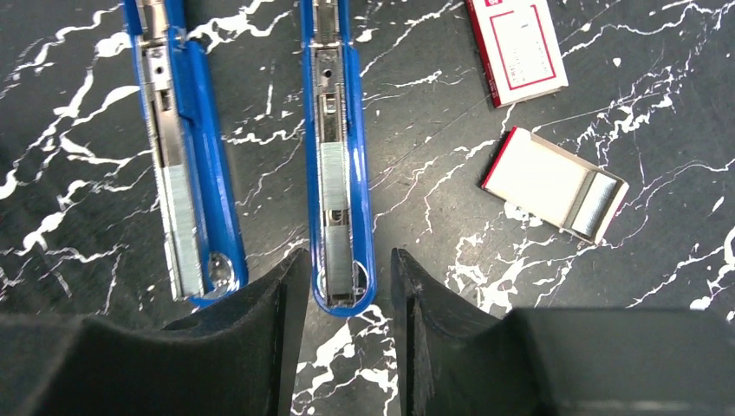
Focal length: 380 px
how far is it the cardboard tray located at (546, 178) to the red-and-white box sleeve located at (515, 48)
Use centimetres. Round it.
7cm
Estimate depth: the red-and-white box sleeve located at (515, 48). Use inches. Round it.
8in
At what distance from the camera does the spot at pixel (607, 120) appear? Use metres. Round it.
0.22m
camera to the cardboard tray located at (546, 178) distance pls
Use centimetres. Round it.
22cm
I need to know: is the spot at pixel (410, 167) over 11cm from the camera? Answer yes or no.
Yes
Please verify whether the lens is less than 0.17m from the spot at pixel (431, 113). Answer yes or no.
No
